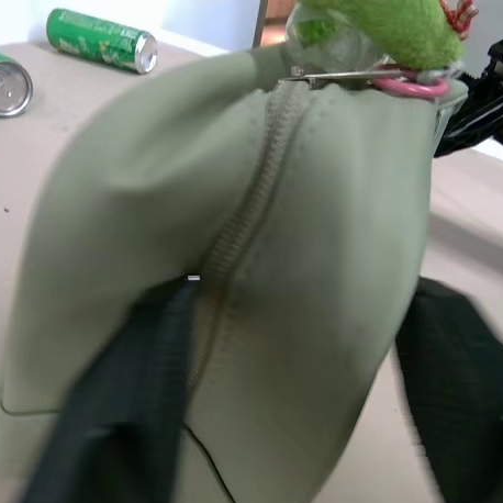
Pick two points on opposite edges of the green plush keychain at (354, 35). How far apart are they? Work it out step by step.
True span ≈ 4.5 cm
Edges: (288, 35), (466, 35)
Span in the image = 466 − 288 = 178 px
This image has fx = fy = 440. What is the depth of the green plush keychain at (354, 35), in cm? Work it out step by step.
Distance = focal length × true span ÷ span in the image = 440 × 4.5 ÷ 178 = 11.1 cm
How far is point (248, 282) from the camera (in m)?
0.092
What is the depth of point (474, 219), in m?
0.422
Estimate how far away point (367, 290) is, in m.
0.078
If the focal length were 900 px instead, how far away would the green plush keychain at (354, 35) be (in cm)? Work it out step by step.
Distance = focal length × true span ÷ span in the image = 900 × 4.5 ÷ 178 = 22.8 cm
